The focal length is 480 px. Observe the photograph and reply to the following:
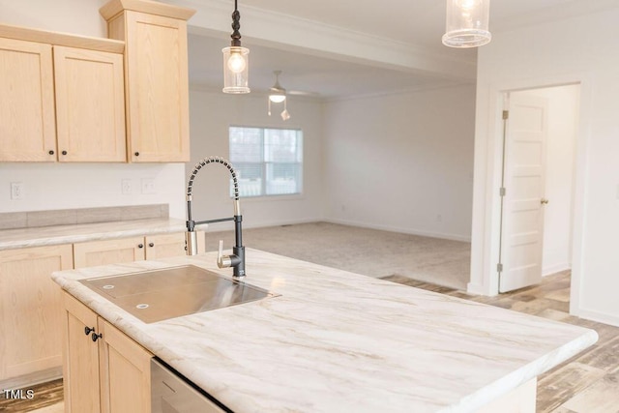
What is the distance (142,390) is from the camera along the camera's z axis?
1352 millimetres

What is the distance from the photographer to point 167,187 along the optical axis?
3.85 meters

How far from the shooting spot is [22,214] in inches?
127

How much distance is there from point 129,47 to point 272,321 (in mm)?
2587

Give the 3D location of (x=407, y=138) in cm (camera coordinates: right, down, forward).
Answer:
(182, -125, 890)

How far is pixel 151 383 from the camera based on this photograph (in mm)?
1288

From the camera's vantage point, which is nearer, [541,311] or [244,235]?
[541,311]

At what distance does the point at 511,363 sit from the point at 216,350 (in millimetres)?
709

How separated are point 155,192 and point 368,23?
253 cm

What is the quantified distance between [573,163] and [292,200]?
564 cm

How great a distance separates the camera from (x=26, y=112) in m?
2.99

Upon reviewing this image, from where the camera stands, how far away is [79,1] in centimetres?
338

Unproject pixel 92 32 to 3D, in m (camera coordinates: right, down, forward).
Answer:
(-1.55, -1.25, 3.44)

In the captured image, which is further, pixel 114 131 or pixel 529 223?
pixel 529 223

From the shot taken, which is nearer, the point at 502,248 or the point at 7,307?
the point at 7,307

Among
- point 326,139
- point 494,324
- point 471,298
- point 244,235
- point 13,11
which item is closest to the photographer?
point 494,324

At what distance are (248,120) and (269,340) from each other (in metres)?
8.35

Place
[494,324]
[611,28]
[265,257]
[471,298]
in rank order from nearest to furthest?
[494,324]
[265,257]
[611,28]
[471,298]

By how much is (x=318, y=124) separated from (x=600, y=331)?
7.58 metres

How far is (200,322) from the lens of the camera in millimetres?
1399

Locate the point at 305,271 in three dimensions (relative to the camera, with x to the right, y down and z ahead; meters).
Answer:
(-0.02, 0.28, 2.04)

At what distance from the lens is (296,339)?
4.15 feet

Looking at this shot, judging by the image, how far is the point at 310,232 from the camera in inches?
353
